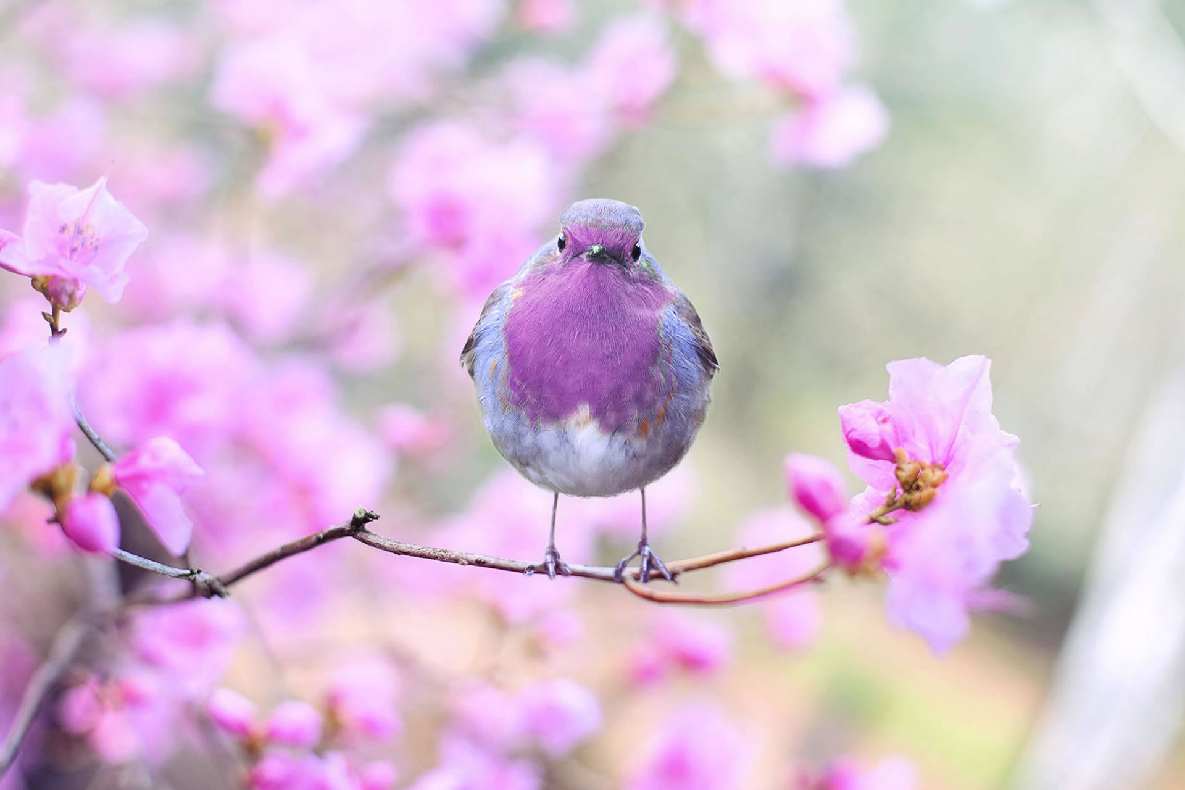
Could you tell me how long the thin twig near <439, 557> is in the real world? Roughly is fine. Around 7 inches long.
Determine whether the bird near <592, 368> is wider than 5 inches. no
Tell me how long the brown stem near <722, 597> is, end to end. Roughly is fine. Estimated 2 inches.
